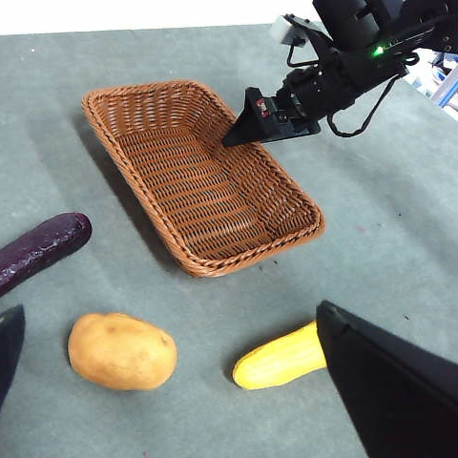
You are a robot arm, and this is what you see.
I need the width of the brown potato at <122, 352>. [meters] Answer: Approximately 0.059 m
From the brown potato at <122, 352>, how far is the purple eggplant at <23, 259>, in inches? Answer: Approximately 5.3 in
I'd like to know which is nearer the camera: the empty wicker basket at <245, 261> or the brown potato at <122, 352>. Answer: The brown potato
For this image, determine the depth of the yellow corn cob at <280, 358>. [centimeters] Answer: Approximately 39.9 cm
